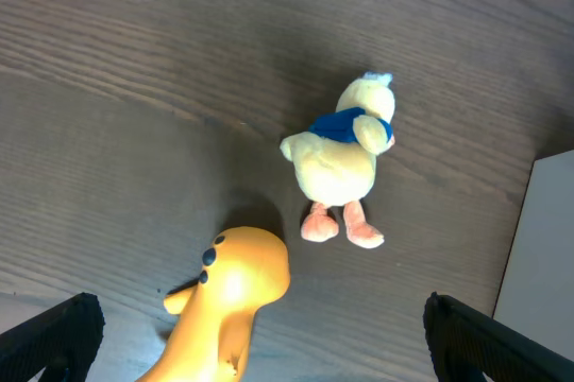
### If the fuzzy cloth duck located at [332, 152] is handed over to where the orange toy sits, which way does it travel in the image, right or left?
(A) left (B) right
(A)

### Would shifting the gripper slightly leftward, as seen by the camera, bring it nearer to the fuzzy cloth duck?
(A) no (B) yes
(A)

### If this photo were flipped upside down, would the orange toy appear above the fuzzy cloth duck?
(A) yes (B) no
(A)

